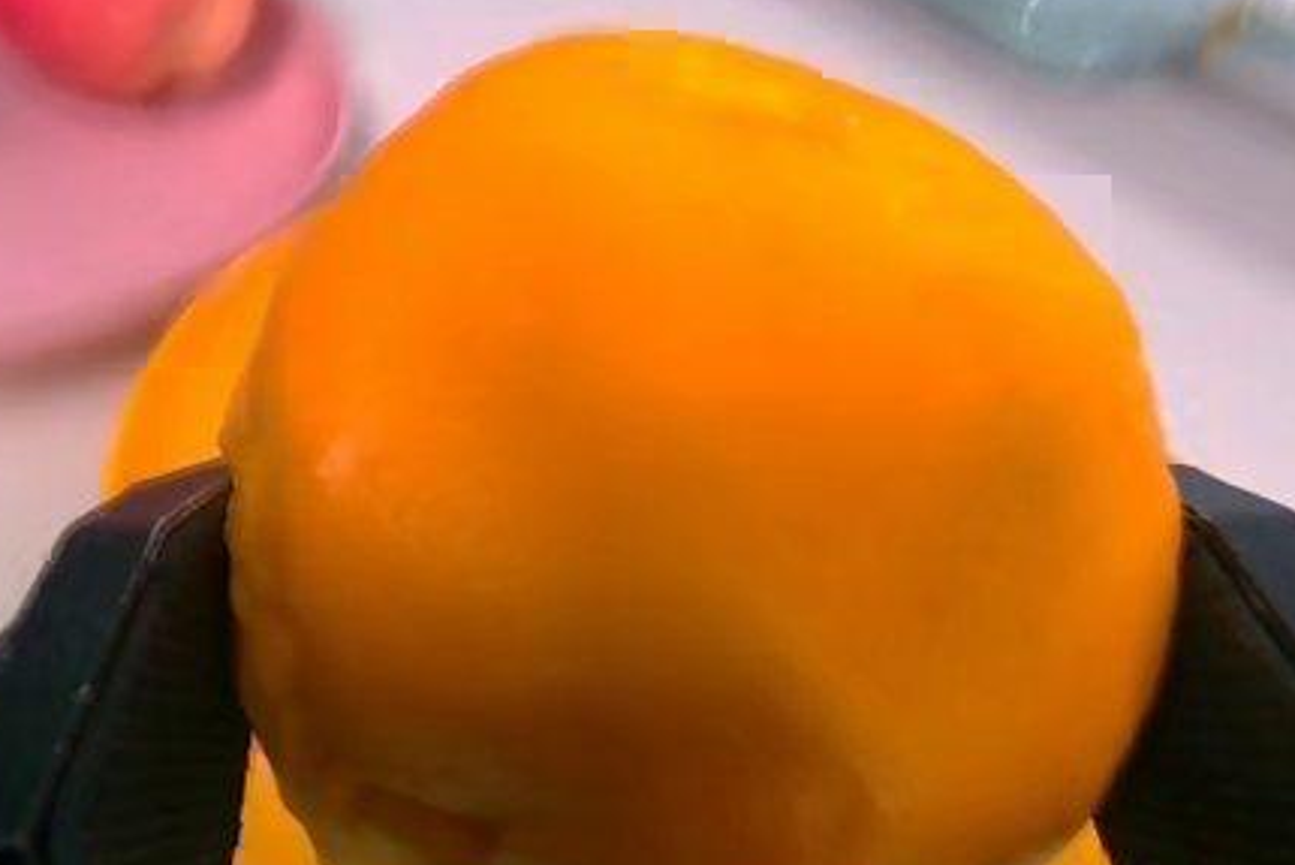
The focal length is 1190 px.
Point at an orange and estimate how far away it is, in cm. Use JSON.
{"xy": [700, 519], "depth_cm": 6.4}
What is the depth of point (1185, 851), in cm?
7.3
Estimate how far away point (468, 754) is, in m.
0.066
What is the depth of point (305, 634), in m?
0.069
